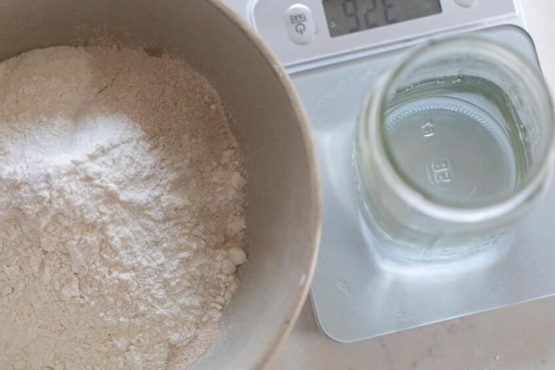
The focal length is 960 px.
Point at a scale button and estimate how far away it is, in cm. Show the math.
Position in the image: (300, 24)
Edges: (295, 4), (304, 44)
Apparent span = sqrt((304 - 295)**2 + (44 - 4)**2) = 41 px
Physical span ~ 2.1 cm
Distance = focal length * physical span / apparent span = 960 * 2.1 / 41 = 49.2 cm
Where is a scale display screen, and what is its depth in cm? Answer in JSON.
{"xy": [382, 6], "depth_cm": 49.9}
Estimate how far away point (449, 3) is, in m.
0.499
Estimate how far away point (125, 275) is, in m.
0.454
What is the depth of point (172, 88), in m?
0.485
